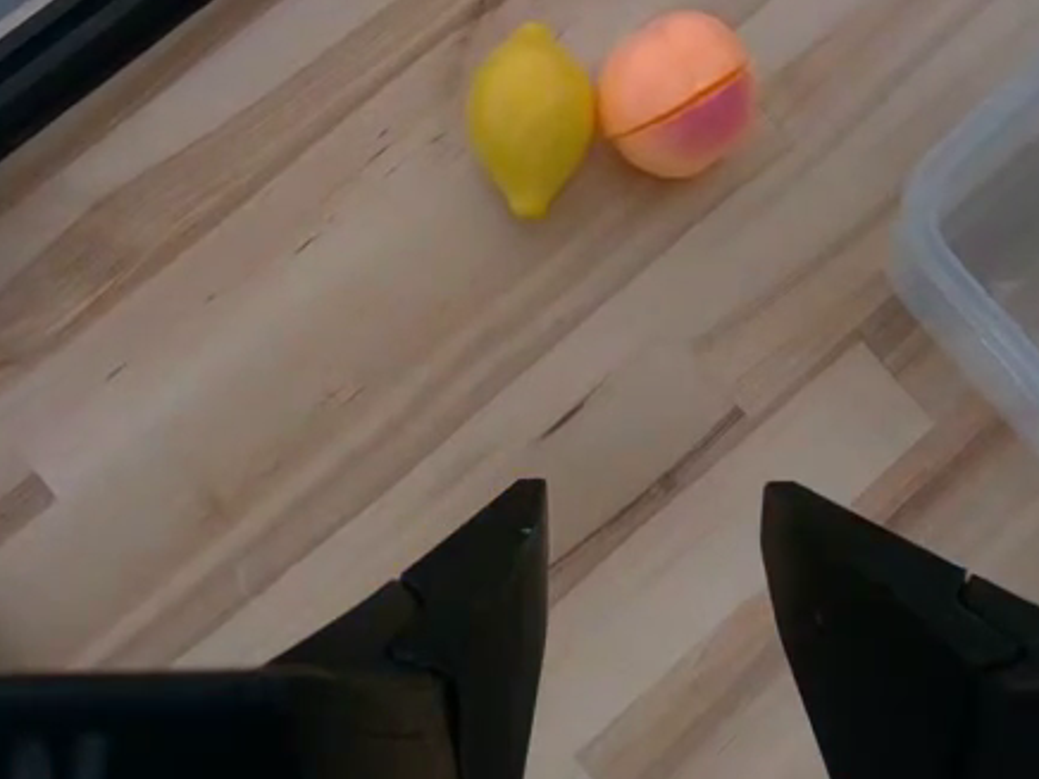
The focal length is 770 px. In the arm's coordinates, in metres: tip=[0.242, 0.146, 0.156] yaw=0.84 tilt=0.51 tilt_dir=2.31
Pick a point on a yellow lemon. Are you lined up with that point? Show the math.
Yellow lemon: pixel (532, 115)
Spot straight below the gripper: (594, 515)
Offset right in the image ~ -0.022 m
Offset up in the image ~ 0.127 m
Image right, in the arm's axes = (cos(yaw), sin(yaw)) = (cos(0.84), sin(0.84)) = (0.667, 0.745)
Image up, in the arm's axes = (-sin(yaw), cos(yaw)) = (-0.745, 0.667)
Move = offset right * image right + offset up * image up = -0.022 * (0.667, 0.745) + 0.127 * (-0.745, 0.667) = (-0.109, 0.068) m
Goal = tip + move = (0.242, 0.146) + (-0.109, 0.068) = (0.133, 0.214) m
Length of the move = sqrt((-0.109)**2 + 0.068**2) = 0.128 m
Lined up (within 0.02 m)? 0.128 >= 0.02, so no
